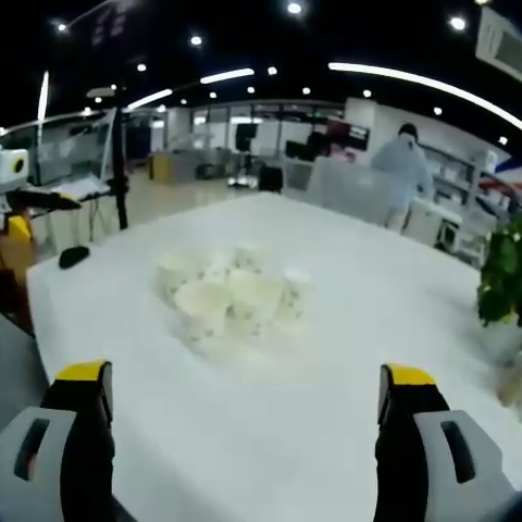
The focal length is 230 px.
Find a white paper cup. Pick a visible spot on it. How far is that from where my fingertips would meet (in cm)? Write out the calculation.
Where the fingertips would meet: pixel (262, 359), depth ≈ 12.8 cm
White paper cup: pixel (201, 299), depth ≈ 29.3 cm
Forward = object depth − fingertip depth = 29.3 − 12.8 = 16.5 cm
Right of the fingertips ≈ -6.5 cm
Down from the fingertips ≈ -1.0 cm
Total distance = √(forward² + right² + down²) = √(16.5² + (-6.5)² + (-1.0)²) = 17.8 cm
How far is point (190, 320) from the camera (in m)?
0.277
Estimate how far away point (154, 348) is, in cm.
30.8
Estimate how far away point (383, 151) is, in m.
1.739
